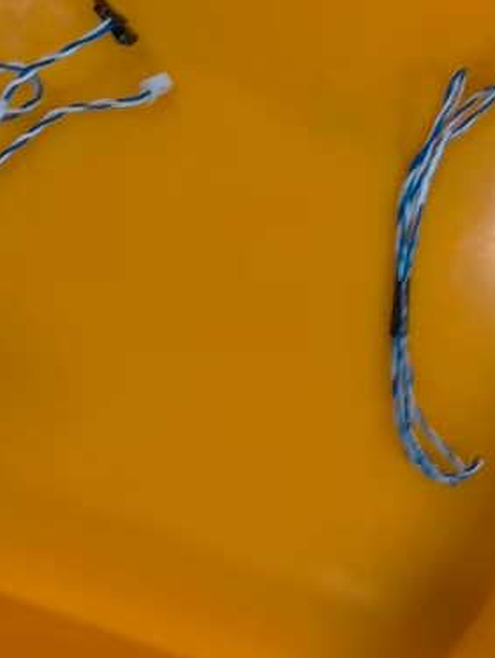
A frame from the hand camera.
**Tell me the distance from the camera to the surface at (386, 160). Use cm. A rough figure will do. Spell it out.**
Twenty-three centimetres

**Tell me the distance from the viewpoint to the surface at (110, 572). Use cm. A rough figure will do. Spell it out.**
Twenty-five centimetres

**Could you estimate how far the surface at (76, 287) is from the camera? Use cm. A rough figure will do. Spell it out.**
Twenty-three centimetres

